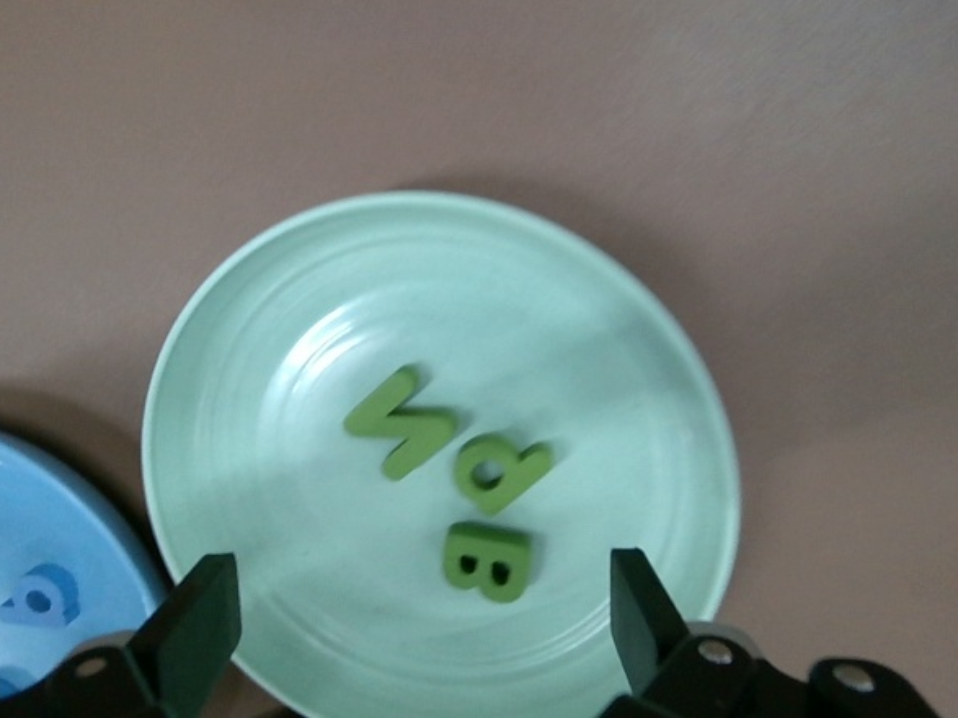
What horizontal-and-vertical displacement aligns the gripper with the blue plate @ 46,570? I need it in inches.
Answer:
6.6 to the left, 2.1 down
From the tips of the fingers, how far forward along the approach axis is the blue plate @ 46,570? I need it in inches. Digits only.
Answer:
3.8
